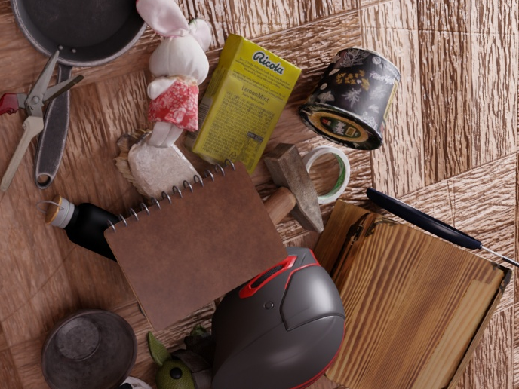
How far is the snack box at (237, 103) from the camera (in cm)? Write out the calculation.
Edges: (266, 50), (212, 163)
Real span ≈ 18.6 cm
Span in the image = sqrt((266 - 212)^2 + (163 - 50)^2) = 125 px
Focal length ≈ 690 px
Distance from the camera = focal length * real span / span in the image = 690 * 18.6 / 125 = 102.7 cm
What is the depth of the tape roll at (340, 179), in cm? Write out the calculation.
Edges: (316, 147), (336, 200)
Real span ≈ 9.4 cm
Span in the image = sqrt((336 - 316)^2 + (200 - 147)^2) = 57 px
Distance from the camera = focal length * real span / span in the image = 690 * 9.4 / 57 = 113.8 cm
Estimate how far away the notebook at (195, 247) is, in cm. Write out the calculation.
Edges: (128, 283), (265, 205)
Real span ≈ 22.1 cm
Span in the image = sqrt((265 - 128)^2 + (283 - 205)^2) = 158 px
Distance from the camera = focal length * real span / span in the image = 690 * 22.1 / 158 = 96.5 cm
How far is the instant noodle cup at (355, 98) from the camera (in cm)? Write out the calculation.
Edges: (363, 49), (337, 143)
Real span ≈ 14.9 cm
Span in the image = sqrt((363 - 337)^2 + (143 - 49)^2) = 98 px
Distance from the camera = focal length * real span / span in the image = 690 * 14.9 / 98 = 104.9 cm
